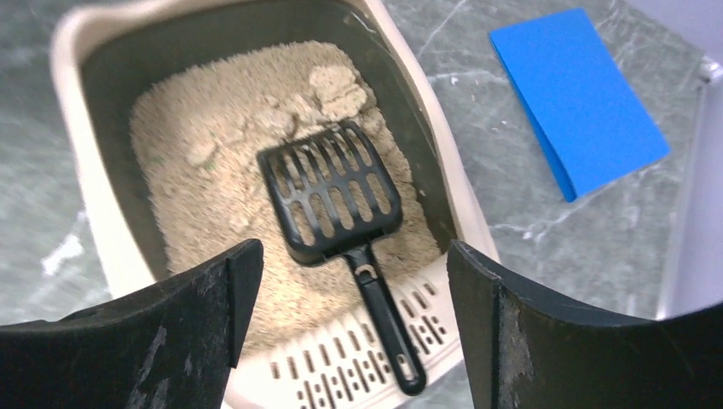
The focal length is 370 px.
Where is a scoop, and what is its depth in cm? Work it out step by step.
Location: (322, 168)
Edges: (314, 135), (399, 386)
Span in pixels = sqrt((399 - 314)^2 + (386 - 135)^2) = 265 px
True span: about 20.9 cm
Distance = focal length * true span / span in pixels = 370 * 20.9 / 265 = 29.2 cm
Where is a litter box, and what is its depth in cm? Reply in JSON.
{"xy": [124, 44], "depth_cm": 26.8}
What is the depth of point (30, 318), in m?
0.290
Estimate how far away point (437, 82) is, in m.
0.421
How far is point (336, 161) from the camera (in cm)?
30.5
